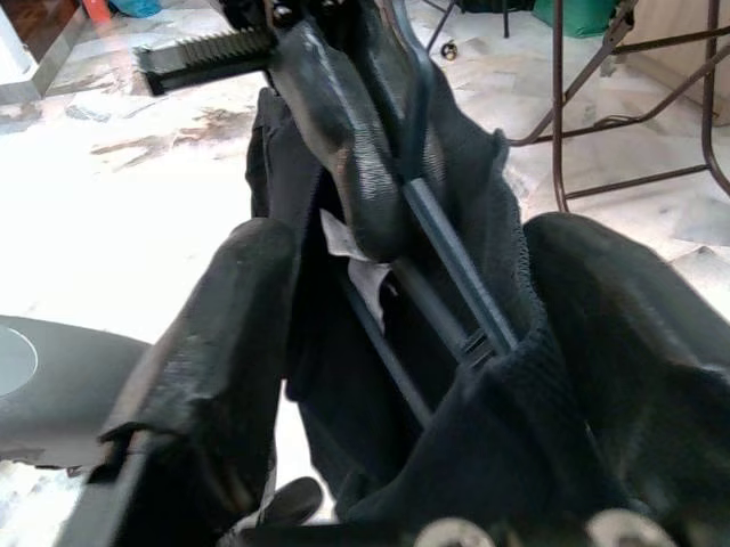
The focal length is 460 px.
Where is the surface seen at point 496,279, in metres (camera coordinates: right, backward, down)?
(0.025, -0.089, 0.002)

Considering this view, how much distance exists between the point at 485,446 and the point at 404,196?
5.9 cm

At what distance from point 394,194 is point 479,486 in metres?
0.066

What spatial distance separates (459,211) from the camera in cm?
11.2

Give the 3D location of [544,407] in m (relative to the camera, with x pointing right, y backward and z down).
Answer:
(0.028, -0.074, 0.022)

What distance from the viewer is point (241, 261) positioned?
7.4 cm

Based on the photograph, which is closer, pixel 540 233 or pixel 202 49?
pixel 540 233

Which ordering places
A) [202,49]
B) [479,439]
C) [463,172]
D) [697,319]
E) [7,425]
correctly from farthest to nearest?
[7,425] > [202,49] > [463,172] > [479,439] > [697,319]

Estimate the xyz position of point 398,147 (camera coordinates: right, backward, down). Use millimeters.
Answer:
(8, -118, -30)

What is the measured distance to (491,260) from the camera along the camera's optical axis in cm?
9.2

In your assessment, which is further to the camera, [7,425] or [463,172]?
[7,425]

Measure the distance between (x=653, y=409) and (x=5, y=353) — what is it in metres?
0.349

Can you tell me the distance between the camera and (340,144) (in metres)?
0.115

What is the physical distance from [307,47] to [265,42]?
3.4 cm

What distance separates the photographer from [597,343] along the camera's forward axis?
0.070 meters

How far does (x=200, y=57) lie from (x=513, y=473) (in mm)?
145

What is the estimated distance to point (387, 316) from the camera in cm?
13.7

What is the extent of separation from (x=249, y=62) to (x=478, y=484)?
13.9 cm

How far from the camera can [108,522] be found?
0.188 ft

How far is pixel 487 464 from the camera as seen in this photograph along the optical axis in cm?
8.3

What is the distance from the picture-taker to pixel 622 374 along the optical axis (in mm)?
66

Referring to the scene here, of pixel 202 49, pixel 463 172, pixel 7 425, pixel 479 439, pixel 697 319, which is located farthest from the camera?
pixel 7 425
